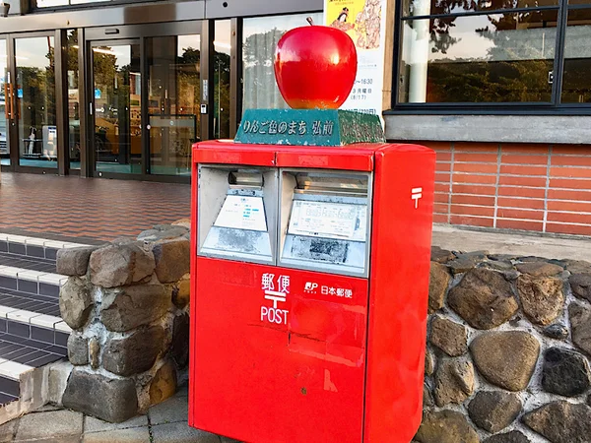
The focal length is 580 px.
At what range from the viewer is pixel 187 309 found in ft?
11.1

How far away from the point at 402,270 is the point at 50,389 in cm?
218

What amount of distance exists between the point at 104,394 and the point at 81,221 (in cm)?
284

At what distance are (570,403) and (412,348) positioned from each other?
2.67ft

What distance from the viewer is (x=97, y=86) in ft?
35.5

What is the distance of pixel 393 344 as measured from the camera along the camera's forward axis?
223cm

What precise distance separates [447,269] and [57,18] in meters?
10.1

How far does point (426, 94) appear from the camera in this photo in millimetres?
5049

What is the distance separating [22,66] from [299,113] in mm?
11249

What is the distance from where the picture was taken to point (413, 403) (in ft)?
8.34

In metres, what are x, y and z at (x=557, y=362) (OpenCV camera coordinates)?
(1.18, 0.64, 2.61)

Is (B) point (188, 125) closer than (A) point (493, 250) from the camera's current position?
No

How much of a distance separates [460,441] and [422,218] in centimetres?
118

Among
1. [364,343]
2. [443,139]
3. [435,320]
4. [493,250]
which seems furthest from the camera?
[443,139]

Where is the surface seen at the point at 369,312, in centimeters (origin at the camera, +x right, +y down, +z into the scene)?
(26, 32, 205)

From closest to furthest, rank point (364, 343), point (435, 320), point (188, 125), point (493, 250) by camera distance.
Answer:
1. point (364, 343)
2. point (435, 320)
3. point (493, 250)
4. point (188, 125)

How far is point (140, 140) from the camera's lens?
10.6 m

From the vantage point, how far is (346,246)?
6.85ft

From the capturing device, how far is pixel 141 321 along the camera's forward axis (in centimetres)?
306

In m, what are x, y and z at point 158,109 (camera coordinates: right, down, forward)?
(-2.46, -2.00, 10.35)

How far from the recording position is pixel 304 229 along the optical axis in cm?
217

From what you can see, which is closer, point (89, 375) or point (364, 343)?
point (364, 343)

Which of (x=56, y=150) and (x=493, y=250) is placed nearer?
(x=493, y=250)
